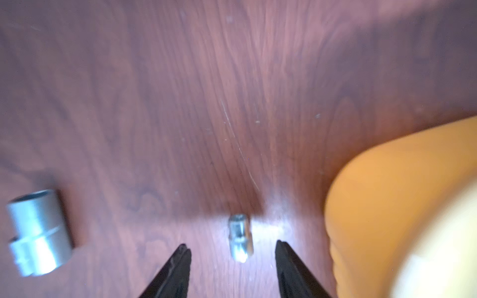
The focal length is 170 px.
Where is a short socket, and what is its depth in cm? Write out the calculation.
Pixel: (241, 241)
Edges: (229, 239), (252, 237)
Size in the image = sqrt((252 - 229)^2 + (239 - 237)^2) = 23 px
Real size: about 1.5 cm
Distance from the camera = focal length * real size / size in the image = 170 * 1.5 / 23 = 11.1 cm
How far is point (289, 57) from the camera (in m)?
0.098
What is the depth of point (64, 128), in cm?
10.8
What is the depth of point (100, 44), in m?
0.098
